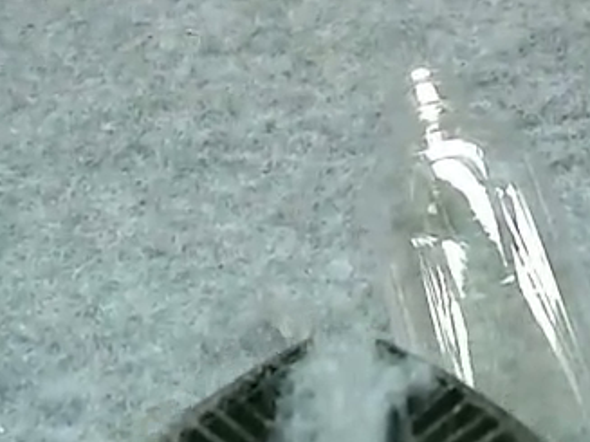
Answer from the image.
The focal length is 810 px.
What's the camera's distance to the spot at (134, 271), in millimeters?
About 210 millimeters
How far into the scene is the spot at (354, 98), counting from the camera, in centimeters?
About 22.3 centimeters
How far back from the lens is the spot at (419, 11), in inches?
About 9.2 inches
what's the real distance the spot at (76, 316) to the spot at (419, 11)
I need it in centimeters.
About 12.6 centimeters
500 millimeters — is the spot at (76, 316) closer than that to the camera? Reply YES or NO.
YES
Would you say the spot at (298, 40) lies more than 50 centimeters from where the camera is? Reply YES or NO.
NO
